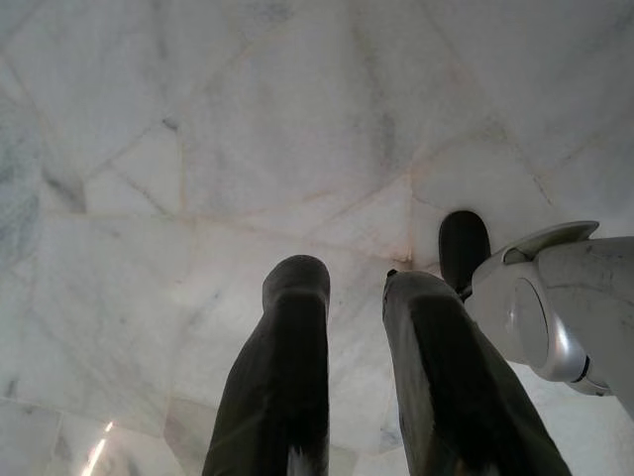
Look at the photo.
what's the real distance the point at (7, 418) to the point at (117, 278)
I need it in cm.
Answer: 42 cm
what's the real distance the point at (507, 202) to the point at (113, 299)
I need it in cm.
Answer: 71 cm
what's the real distance the point at (182, 411) to the point at (575, 295)
I need it in cm.
Answer: 72 cm
How far into the scene is the point at (507, 202), counting from the camera, in cm?
Answer: 61 cm
Which object lies further away from the lens, the point at (113, 299) or the point at (575, 295)?
Answer: the point at (113, 299)
What's the camera-distance offset of the point at (182, 411) beyond the point at (453, 219), in cm?
Answer: 13 cm
Say the depth of the point at (7, 418). I need it in cm.
Answer: 84 cm
What distance is the point at (117, 278) from the camera at, in cm?
Answer: 75 cm
